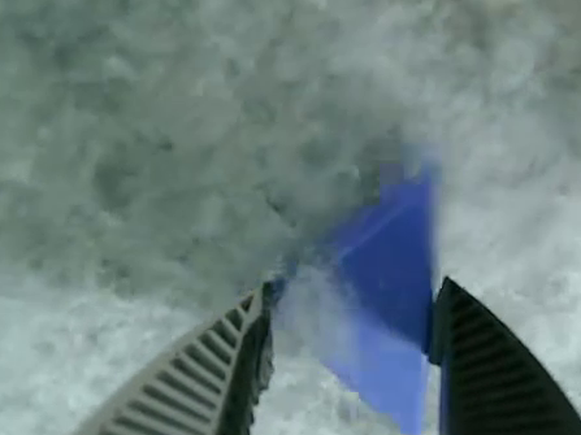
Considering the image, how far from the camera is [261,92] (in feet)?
0.344

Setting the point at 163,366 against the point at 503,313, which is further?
the point at 503,313

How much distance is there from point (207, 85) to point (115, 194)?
26mm

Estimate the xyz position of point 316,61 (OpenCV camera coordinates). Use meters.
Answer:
(0.005, -0.027, 0.104)

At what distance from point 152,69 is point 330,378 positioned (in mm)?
76

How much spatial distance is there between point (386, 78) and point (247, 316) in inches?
2.00

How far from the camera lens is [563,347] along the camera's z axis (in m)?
0.139

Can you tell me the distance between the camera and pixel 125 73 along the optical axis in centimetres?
10.1

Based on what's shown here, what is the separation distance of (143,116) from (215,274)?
3.4cm

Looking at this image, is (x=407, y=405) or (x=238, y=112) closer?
(x=238, y=112)

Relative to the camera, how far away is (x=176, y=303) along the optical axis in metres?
0.120

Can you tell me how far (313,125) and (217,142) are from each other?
1.8 centimetres

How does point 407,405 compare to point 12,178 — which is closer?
point 12,178

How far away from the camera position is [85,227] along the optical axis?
112 millimetres

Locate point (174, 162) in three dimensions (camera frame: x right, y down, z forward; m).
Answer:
(-0.021, -0.010, 0.108)

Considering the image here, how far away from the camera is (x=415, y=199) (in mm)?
115

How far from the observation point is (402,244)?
0.117 metres

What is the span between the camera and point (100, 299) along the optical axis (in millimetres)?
118

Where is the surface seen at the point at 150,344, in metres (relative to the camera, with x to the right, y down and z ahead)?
(-0.029, 0.026, 0.123)

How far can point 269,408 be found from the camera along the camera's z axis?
0.134 metres
